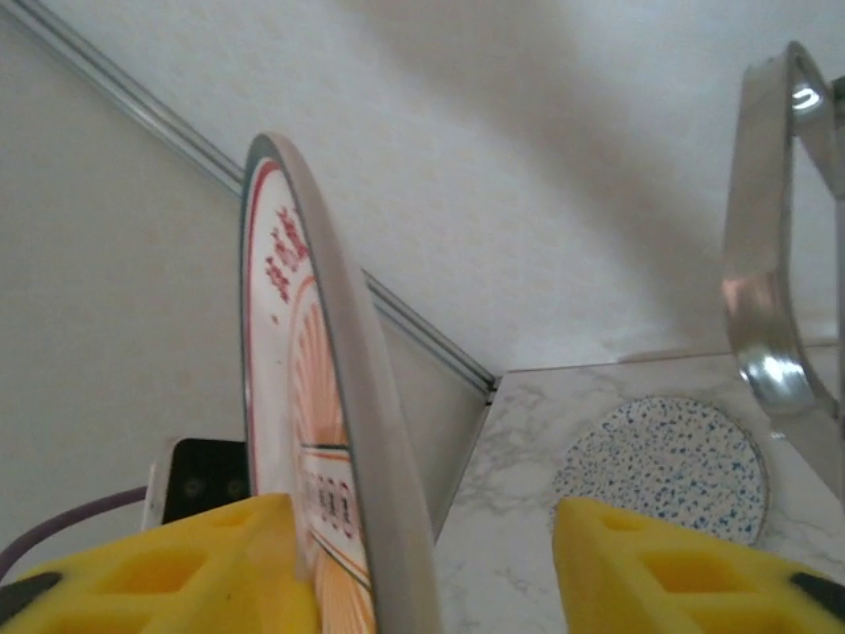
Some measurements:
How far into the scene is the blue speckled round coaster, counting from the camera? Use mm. 584 mm
